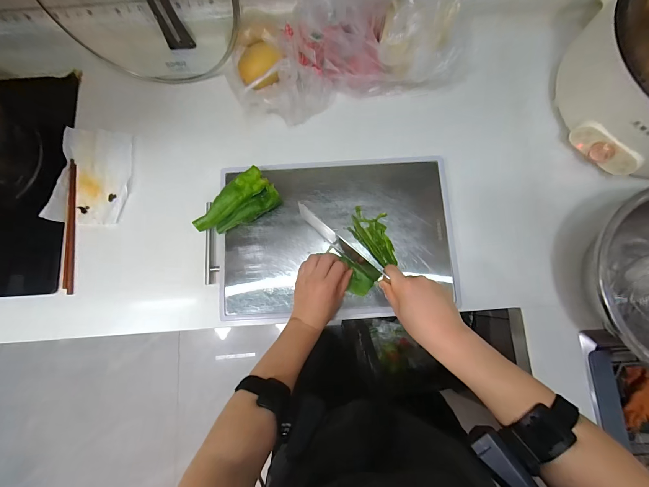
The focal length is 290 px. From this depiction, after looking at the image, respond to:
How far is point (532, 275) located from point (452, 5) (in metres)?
0.487

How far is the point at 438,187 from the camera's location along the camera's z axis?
1.754 feet

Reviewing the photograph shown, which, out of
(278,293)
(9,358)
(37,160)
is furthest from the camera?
(9,358)

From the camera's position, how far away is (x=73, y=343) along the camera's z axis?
4.204 feet

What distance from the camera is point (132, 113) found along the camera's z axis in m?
0.573

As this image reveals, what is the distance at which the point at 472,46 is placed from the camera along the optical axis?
596 millimetres

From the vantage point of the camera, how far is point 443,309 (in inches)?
13.64

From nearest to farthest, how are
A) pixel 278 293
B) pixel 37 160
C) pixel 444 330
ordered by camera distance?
1. pixel 444 330
2. pixel 278 293
3. pixel 37 160

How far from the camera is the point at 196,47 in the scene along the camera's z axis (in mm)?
611

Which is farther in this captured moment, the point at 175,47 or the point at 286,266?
the point at 175,47

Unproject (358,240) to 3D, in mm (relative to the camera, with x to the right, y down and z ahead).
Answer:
(60, -6, 515)

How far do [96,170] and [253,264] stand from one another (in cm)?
35.9

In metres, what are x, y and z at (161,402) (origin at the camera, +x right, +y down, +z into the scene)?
(-0.695, 0.678, 1.255)

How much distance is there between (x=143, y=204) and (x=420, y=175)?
1.716 feet

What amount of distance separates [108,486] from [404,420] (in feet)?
4.813

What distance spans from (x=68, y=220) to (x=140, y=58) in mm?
337

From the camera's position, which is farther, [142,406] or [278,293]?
[142,406]

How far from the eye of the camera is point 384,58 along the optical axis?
20.03 inches

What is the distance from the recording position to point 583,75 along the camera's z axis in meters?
0.494

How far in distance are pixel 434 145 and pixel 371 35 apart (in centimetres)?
22.9

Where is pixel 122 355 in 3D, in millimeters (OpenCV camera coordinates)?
(-903, 502, 1314)

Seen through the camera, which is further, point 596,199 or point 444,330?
point 596,199

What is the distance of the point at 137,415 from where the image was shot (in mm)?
1259
